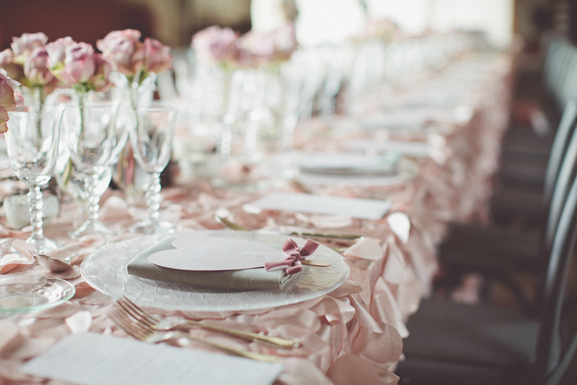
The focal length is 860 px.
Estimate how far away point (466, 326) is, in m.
1.67
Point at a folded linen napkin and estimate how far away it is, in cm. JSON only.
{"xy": [208, 276], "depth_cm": 97.0}
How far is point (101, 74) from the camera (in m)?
1.25
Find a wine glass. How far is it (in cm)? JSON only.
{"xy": [34, 161], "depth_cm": 111.9}
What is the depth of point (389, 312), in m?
1.19
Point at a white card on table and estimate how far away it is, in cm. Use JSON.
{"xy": [323, 204], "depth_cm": 143.3}
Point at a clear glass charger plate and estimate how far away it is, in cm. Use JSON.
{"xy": [208, 298], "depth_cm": 95.4}
